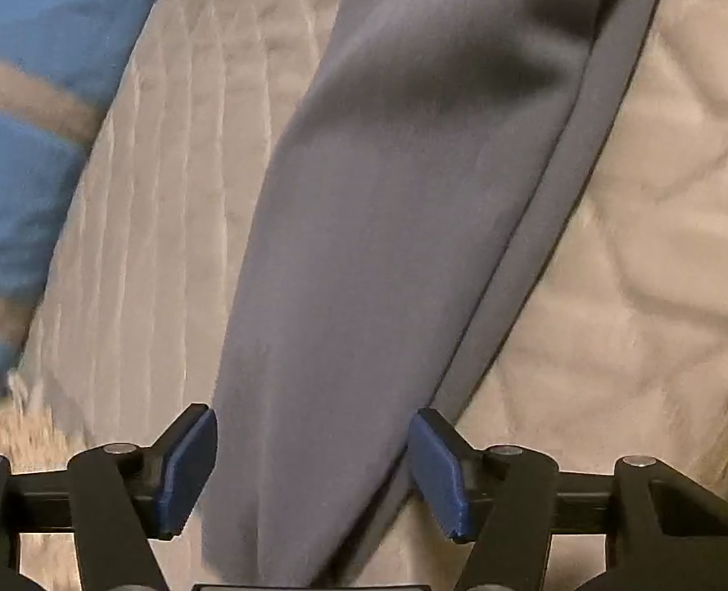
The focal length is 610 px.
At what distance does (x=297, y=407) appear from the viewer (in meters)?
0.209

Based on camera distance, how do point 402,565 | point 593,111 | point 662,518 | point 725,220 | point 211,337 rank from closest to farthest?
point 662,518 < point 725,220 < point 593,111 < point 402,565 < point 211,337

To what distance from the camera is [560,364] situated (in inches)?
6.81

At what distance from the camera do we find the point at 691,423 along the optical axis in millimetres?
149

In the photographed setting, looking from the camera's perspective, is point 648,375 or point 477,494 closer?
point 477,494

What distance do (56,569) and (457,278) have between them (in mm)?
346

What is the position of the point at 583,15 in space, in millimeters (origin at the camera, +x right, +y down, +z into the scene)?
(70, -86, 167)

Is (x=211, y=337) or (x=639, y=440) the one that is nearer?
(x=639, y=440)

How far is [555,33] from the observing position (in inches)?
6.67

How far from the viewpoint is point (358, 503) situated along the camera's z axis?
195 mm

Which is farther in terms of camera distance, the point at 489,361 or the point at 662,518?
the point at 489,361

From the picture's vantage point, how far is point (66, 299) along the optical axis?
0.494 meters

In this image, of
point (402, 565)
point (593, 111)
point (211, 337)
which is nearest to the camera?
point (593, 111)

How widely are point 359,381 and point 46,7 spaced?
488 millimetres

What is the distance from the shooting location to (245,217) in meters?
0.312

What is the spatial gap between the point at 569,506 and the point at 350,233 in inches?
5.09

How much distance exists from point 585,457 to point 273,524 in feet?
0.369

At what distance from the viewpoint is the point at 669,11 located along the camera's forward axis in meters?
0.162

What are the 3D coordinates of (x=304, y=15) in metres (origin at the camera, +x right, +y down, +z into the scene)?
(-0.031, -0.156, 0.314)

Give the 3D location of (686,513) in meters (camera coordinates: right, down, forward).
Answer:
(0.048, 0.032, 0.077)

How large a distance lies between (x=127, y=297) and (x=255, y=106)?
0.168 m

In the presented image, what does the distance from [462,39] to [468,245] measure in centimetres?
6.3

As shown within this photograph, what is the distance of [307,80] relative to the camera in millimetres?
298
